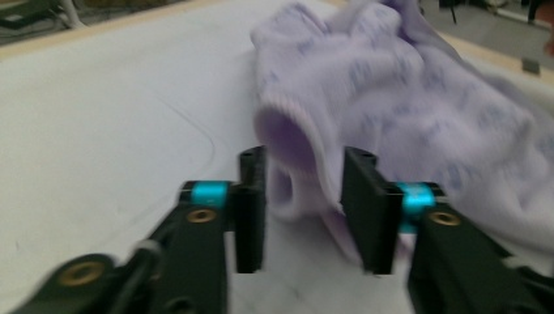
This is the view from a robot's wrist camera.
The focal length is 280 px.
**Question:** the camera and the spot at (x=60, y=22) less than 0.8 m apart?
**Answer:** No

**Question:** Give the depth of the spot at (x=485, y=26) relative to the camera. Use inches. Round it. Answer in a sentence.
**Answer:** The spot at (x=485, y=26) is at a depth of 91 in.

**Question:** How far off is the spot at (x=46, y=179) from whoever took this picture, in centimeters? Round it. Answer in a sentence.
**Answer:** The spot at (x=46, y=179) sits 17 cm from the camera.

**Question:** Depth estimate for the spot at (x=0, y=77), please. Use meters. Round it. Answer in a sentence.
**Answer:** The distance from the camera to the spot at (x=0, y=77) is 0.24 m.

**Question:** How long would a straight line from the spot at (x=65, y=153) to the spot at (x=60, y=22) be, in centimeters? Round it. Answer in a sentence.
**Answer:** From the spot at (x=65, y=153) to the spot at (x=60, y=22) it is 199 cm.

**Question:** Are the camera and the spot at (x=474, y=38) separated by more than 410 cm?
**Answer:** No

